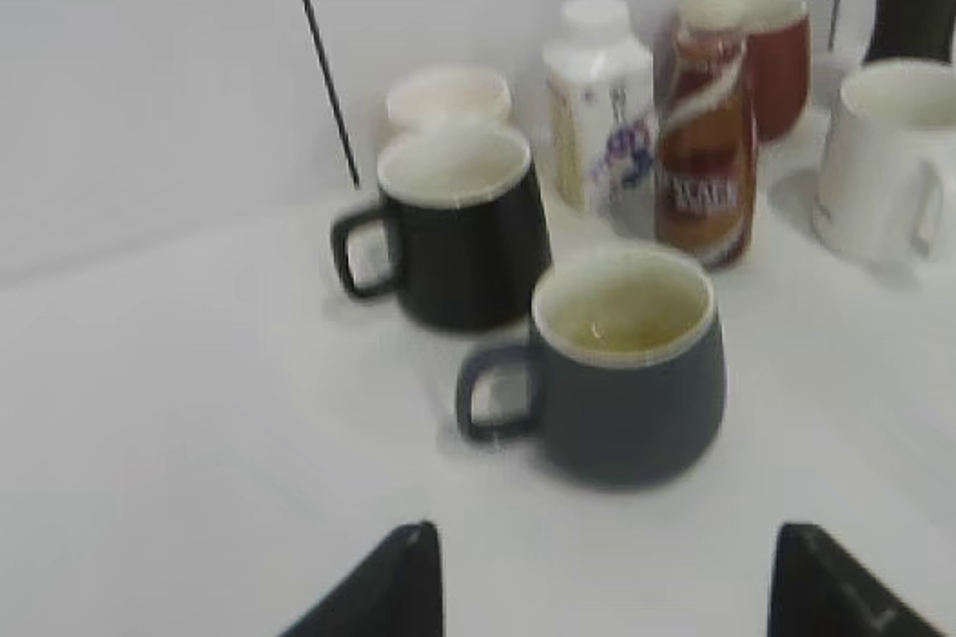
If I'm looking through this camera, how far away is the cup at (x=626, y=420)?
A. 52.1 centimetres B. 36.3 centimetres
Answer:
B.
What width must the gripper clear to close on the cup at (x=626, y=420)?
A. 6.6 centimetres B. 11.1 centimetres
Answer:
B.
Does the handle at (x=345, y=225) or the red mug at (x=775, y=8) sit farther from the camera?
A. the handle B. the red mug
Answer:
B.
